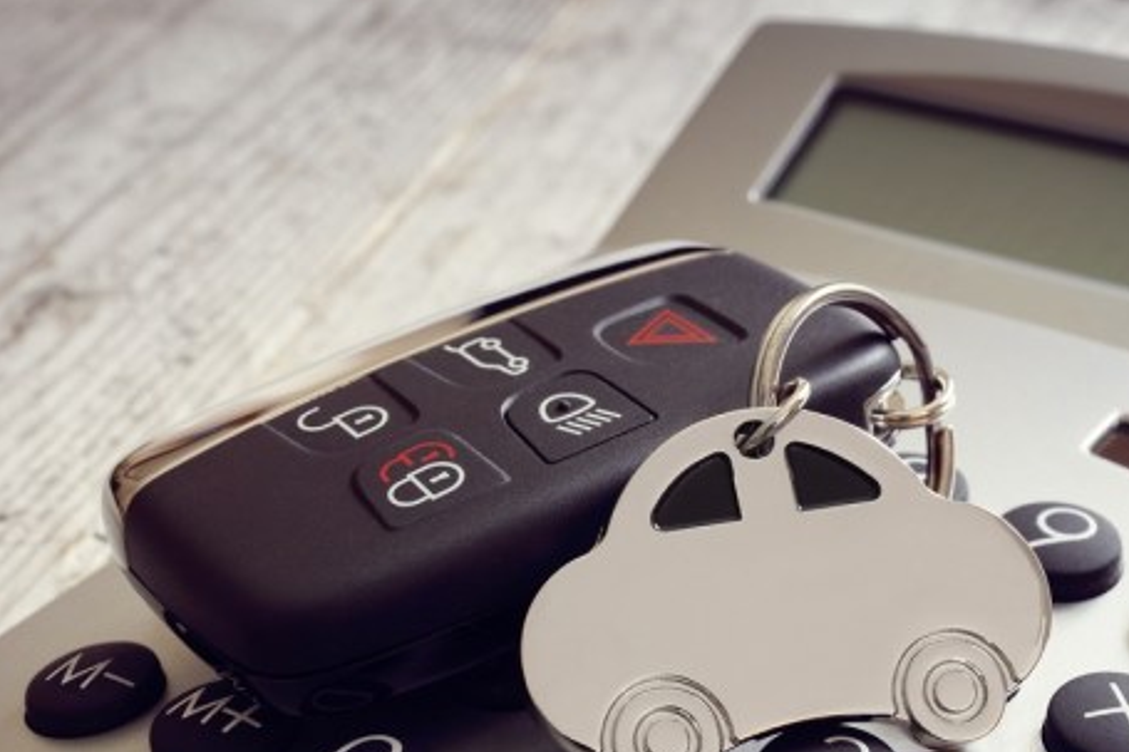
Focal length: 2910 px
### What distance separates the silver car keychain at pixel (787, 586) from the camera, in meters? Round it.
About 0.30 meters from the camera.

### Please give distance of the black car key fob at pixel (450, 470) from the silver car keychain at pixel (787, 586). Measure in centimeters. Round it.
I get 4 centimeters.

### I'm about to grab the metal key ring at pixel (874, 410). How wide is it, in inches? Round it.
Around 1 inch across.

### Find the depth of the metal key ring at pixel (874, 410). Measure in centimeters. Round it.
Its depth is about 31 centimeters.

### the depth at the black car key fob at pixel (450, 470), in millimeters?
That's 292 millimeters.

